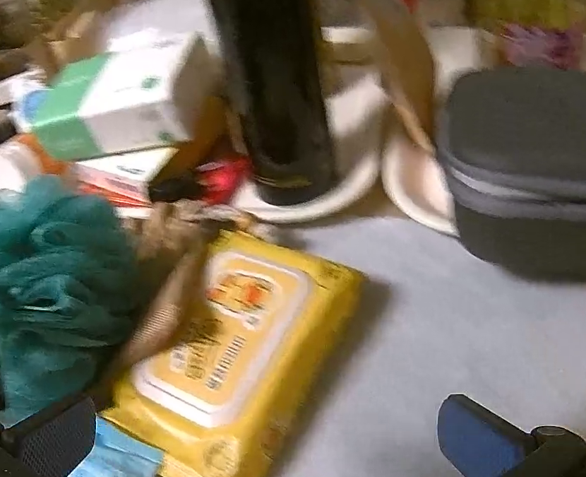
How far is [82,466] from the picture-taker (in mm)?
228

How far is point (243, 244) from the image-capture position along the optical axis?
29.5cm

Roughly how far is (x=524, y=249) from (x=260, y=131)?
0.580 ft

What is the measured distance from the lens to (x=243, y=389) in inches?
9.18

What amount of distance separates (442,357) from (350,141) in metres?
0.189

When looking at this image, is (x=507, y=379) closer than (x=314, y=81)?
Yes

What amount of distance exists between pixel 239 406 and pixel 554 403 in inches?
6.08

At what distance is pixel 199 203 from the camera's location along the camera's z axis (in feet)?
1.139

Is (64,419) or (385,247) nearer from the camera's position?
(64,419)

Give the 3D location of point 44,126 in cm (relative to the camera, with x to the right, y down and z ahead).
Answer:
(-19.1, -8.9, 37.3)

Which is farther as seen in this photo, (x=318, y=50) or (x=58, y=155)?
(x=58, y=155)

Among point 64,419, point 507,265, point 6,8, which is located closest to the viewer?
point 64,419

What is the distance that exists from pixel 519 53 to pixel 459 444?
366 millimetres

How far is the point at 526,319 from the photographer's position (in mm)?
269

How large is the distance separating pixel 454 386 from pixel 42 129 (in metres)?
0.343

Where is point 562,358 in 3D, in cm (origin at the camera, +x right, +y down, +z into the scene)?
(14.2, 6.1, 24.8)

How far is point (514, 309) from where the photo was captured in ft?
0.903

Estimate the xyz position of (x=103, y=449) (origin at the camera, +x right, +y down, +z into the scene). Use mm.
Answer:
(-93, 103, 235)

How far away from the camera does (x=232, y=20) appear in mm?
283

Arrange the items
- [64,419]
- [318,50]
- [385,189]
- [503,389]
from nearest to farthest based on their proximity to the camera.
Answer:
1. [64,419]
2. [503,389]
3. [318,50]
4. [385,189]

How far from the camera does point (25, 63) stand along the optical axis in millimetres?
890

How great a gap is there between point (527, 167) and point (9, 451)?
0.789 ft

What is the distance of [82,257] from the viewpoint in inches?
8.77
